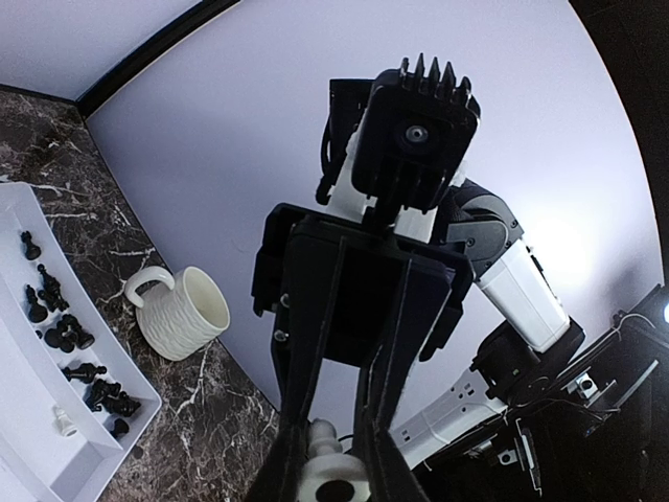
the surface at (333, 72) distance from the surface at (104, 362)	536 mm
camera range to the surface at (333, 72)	552 mm
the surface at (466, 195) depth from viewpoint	238 mm
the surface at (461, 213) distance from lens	232 mm
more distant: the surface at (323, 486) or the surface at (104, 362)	the surface at (104, 362)
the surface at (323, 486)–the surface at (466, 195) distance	214 mm
